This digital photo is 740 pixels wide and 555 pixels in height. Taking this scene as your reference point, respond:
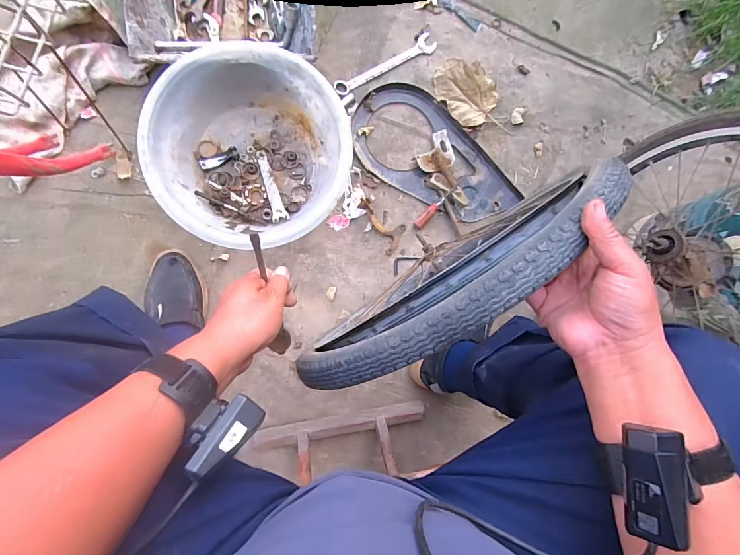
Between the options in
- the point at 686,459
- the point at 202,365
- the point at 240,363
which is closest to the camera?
the point at 686,459

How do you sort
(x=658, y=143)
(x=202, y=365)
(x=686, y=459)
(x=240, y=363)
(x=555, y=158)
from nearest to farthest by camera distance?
(x=686, y=459) → (x=202, y=365) → (x=240, y=363) → (x=658, y=143) → (x=555, y=158)

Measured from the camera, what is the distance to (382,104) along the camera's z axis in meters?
0.77

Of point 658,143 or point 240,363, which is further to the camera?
point 658,143

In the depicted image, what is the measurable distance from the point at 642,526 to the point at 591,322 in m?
0.14

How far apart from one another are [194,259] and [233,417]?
471 millimetres

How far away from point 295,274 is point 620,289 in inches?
22.09

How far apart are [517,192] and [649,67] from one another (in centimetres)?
46.5

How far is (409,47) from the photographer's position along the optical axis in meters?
0.78

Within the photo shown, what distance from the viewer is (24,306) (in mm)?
653

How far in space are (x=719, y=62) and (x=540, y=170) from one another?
532 millimetres

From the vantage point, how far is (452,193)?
29.99 inches

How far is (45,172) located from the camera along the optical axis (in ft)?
1.70

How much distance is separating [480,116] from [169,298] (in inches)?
27.62

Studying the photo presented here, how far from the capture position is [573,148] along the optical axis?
0.84 metres

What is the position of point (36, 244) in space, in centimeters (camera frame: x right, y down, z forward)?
(-57.7, -5.8, 65.2)

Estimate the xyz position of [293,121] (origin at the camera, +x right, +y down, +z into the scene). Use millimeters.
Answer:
(-148, -299, 726)

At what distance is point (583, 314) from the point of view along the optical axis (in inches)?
12.47

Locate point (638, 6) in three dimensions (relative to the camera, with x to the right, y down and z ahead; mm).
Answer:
(623, -629, 875)

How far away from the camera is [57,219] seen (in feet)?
2.15

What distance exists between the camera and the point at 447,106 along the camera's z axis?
0.78 meters

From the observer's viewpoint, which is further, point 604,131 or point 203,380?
point 604,131
